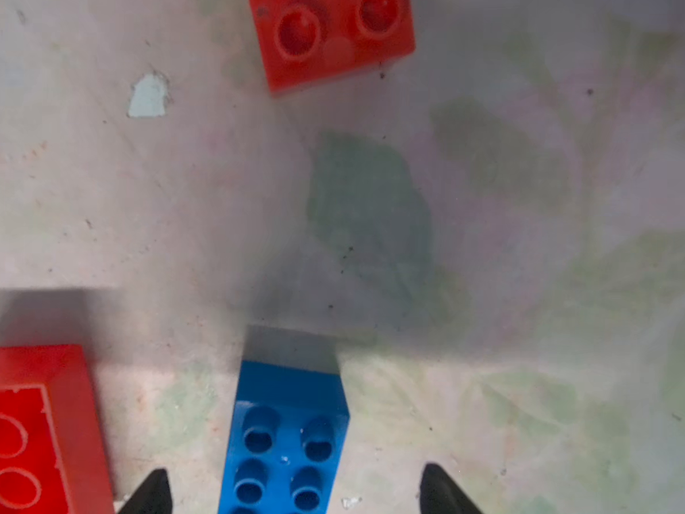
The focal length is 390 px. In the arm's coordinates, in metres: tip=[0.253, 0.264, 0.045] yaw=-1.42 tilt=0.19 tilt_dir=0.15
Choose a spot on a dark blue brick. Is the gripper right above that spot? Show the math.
Dark blue brick: at (281, 459)
Where the gripper would land: (288, 443)
Error right in the image ~ -0.003 m
Error up in the image ~ -0.005 m
Image right, in the arm's axes = (cos(yaw), sin(yaw)) = (cos(-1.42), sin(-1.42)) = (0.150, -0.989)
Image up, in the arm's axes = (-sin(yaw), cos(yaw)) = (0.989, 0.150)
Move = error right * image right + error up * image up = -0.003 * (0.150, -0.989) + (-0.005) * (0.989, 0.150) = (-0.005, 0.002) m
Target = tip + move = (0.253, 0.264) + (-0.005, 0.002) = (0.248, 0.266) m
Distance to move = sqrt((-0.005)**2 + 0.002**2) = 0.005 m
Lined up (within 0.02 m)? 0.005 < 0.02, so yes
